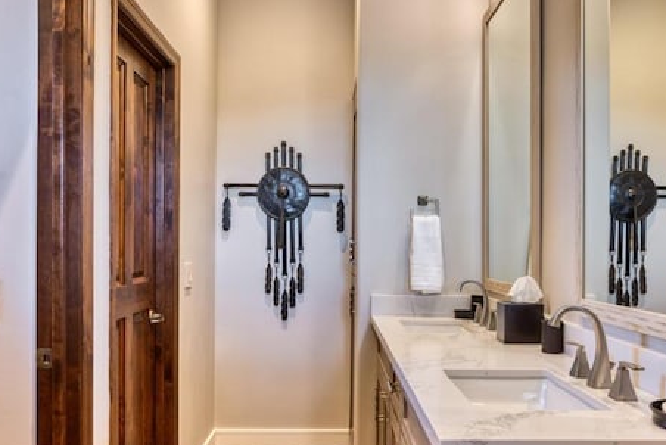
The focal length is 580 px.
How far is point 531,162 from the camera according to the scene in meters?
2.25

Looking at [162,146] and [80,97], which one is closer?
[80,97]

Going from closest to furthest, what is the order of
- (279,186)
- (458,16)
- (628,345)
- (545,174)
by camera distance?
(628,345), (545,174), (458,16), (279,186)

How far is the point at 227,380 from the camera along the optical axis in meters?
3.46

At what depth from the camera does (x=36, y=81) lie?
1.60 metres

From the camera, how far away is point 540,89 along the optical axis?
2189 millimetres

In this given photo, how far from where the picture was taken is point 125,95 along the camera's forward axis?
2248 mm

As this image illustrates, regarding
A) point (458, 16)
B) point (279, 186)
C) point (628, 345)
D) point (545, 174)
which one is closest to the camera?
point (628, 345)

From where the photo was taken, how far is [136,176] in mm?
2373

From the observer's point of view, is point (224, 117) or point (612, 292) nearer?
point (612, 292)

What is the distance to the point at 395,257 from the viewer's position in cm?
286

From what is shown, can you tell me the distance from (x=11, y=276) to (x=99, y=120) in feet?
1.68

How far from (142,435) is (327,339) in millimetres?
1314

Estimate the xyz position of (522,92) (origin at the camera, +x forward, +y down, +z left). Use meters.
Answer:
(2.36, -0.54, -0.78)

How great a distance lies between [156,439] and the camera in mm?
2519

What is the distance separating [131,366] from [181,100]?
1.19 metres

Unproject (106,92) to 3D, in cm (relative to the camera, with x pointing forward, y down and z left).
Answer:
(183, -40, 69)

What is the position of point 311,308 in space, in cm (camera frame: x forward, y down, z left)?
(347, 52, 13)

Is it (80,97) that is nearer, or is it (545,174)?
(80,97)

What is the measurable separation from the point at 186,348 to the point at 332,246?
1.09 metres

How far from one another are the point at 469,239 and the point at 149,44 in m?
1.70

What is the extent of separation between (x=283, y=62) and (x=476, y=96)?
4.07 feet

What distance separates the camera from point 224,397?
346cm
